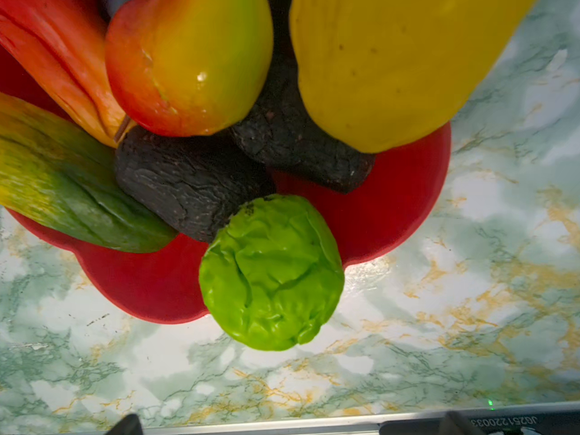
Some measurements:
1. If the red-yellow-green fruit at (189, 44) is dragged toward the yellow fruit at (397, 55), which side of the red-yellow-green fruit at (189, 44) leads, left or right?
right
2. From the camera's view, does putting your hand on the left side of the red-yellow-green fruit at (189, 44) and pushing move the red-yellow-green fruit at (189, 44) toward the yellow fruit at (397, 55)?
yes
